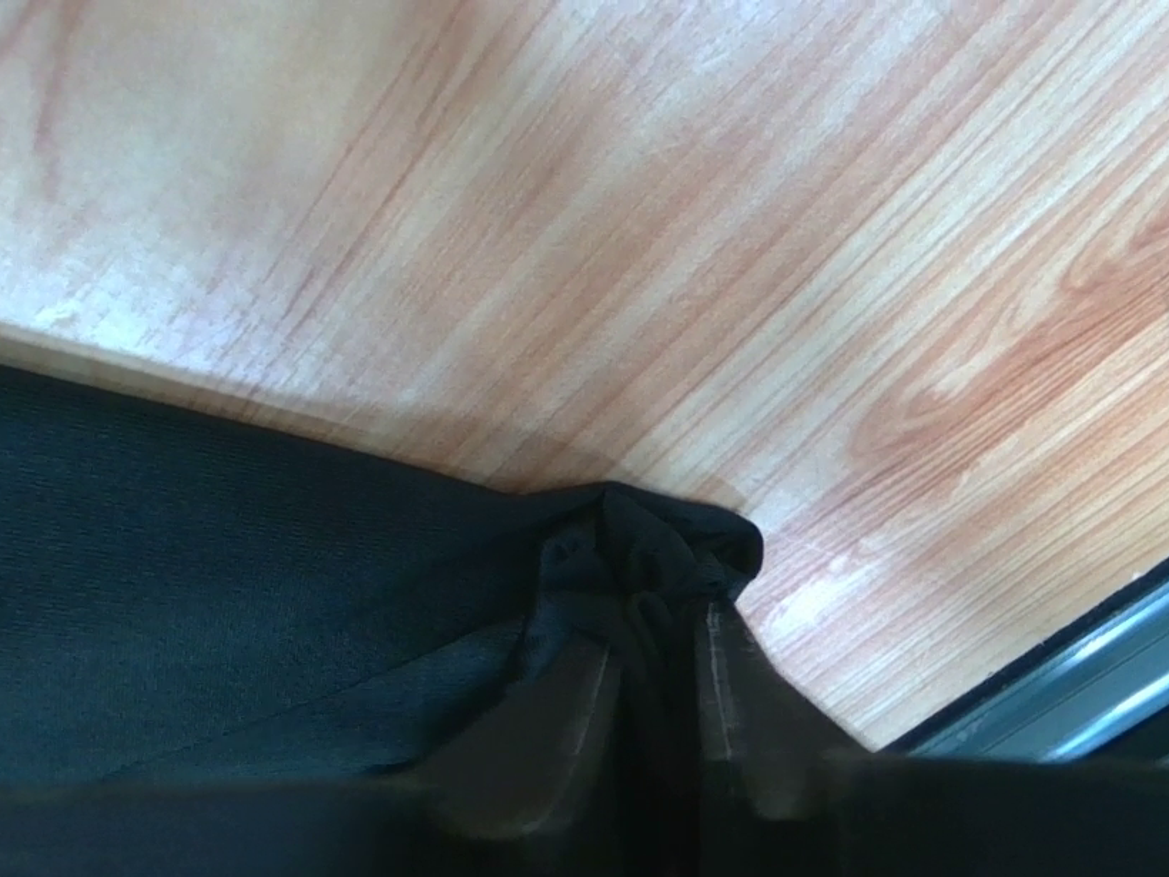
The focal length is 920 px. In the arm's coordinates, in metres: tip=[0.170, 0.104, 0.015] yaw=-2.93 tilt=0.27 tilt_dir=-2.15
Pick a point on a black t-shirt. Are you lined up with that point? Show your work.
Black t-shirt: pixel (645, 556)
Where the gripper would land: (645, 587)
Gap right in the image ≈ -0.002 m
Gap up in the image ≈ 0.016 m
Image right, in the arm's axes = (cos(yaw), sin(yaw)) = (cos(-2.93), sin(-2.93)) = (-0.978, -0.210)
Image up, in the arm's axes = (-sin(yaw), cos(yaw)) = (0.210, -0.978)
Move = gap right × image right + gap up × image up = -0.002 × (-0.978, -0.210) + 0.016 × (0.210, -0.978) = (0.005, -0.015) m
Target = tip + move = (0.170, 0.104) + (0.005, -0.015) = (0.175, 0.089) m
Distance to move = √(0.005² + (-0.015)²) = 0.016 m
Lined up (within 0.02 m)? 0.016 < 0.02, so yes
